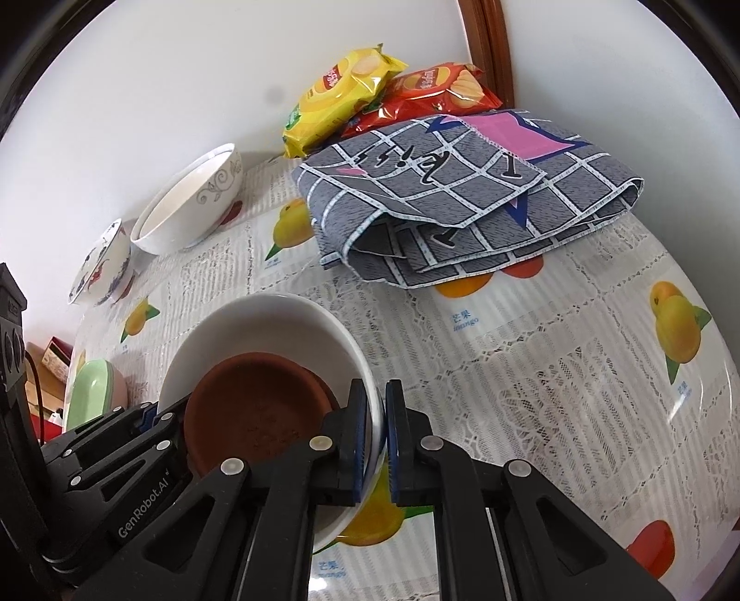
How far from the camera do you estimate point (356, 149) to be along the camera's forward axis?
0.759 feet

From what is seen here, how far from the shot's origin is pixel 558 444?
11.7 cm

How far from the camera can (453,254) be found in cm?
16.5

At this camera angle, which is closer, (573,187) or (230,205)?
(573,187)

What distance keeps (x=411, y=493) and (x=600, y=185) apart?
0.736 feet

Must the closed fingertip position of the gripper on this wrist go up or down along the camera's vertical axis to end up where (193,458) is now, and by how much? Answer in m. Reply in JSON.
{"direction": "down", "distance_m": 0.025}

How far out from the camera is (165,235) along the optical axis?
0.257 metres

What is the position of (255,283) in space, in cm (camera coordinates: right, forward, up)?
(-10.7, 23.6, 2.9)

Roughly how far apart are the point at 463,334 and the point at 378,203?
0.090 m

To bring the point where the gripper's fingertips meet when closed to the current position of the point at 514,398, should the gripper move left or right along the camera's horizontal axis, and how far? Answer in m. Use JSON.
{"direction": "right", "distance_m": 0.074}

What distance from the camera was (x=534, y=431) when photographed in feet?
0.409

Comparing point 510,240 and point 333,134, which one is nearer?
point 510,240

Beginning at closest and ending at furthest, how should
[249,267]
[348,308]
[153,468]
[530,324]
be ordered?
[153,468], [530,324], [348,308], [249,267]

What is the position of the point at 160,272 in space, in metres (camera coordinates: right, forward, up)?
(-0.303, 0.314, 0.060)

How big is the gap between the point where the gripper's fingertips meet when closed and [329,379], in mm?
24

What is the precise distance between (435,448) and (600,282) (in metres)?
0.170

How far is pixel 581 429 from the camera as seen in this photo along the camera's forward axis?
11.6 centimetres

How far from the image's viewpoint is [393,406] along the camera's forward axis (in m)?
0.096

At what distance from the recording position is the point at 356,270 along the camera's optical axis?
0.148 m

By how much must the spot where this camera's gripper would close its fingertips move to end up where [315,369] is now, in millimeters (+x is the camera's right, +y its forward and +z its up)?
(-30, 5, 11)

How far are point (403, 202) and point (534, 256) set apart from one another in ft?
0.316

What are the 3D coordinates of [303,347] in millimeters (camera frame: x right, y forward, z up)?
(-35, 135, -16)

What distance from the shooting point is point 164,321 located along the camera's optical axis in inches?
10.05

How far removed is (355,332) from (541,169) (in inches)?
7.58

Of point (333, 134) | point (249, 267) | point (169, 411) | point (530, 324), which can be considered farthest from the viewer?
point (333, 134)

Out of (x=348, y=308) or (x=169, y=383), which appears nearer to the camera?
(x=169, y=383)

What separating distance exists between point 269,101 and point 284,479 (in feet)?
1.592
